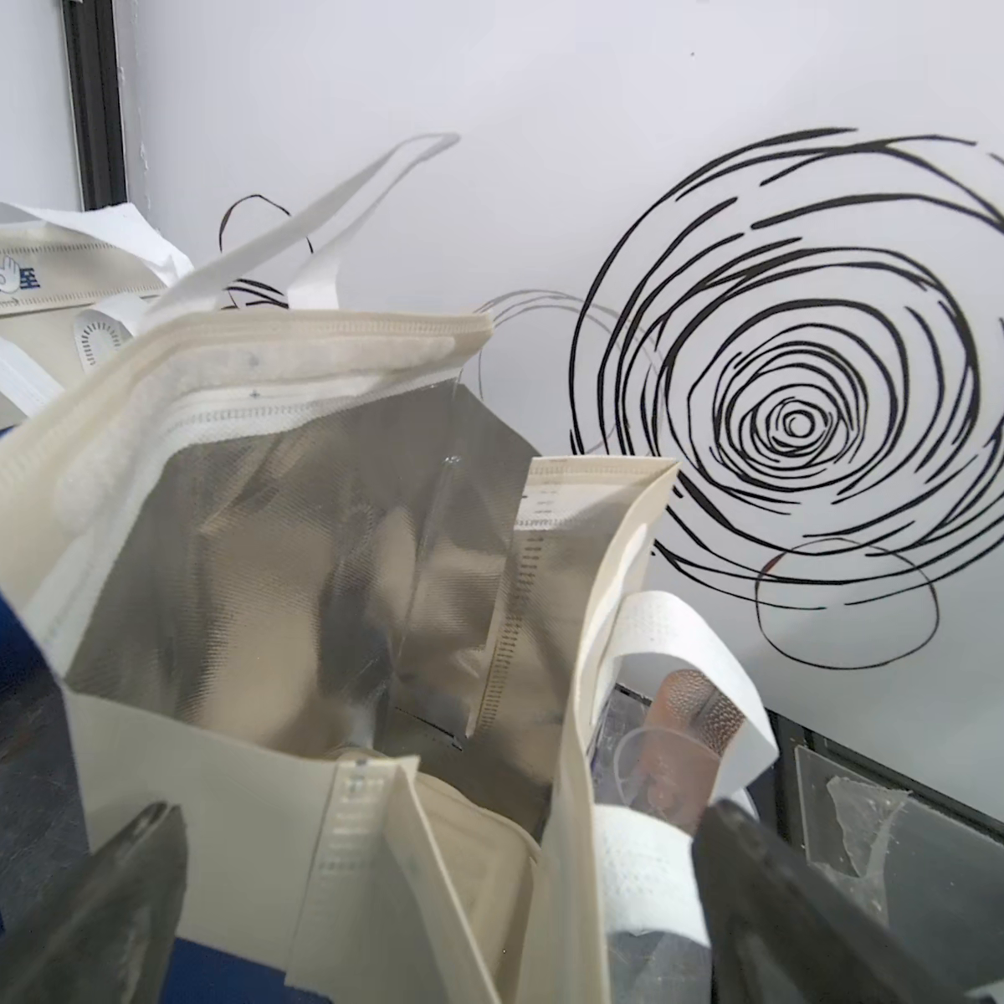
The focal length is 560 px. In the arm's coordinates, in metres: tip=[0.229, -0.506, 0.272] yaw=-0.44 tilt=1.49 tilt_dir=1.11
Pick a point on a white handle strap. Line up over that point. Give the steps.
White handle strap: pixel (115, 224)
Going straight down, the gripper lands at: (435, 830)
Gap right in the image ≈ -0.167 m
Gap up in the image ≈ 0.249 m
Image right, in the arm's axes = (cos(yaw), sin(yaw)) = (cos(-0.44), sin(-0.44)) = (0.905, -0.426)
Image up, in the arm's axes = (-sin(yaw), cos(yaw)) = (0.426, 0.905)
Move = gap right × image right + gap up × image up = -0.167 × (0.905, -0.426) + 0.249 × (0.426, 0.905) = (-0.045, 0.296) m
Goal = tip + move = (0.229, -0.506) + (-0.045, 0.296) = (0.184, -0.210) m
Distance to move = √((-0.045)² + 0.296²) = 0.299 m
Lined up before moving (within 0.02 m)? 0.299 ≥ 0.02, so no
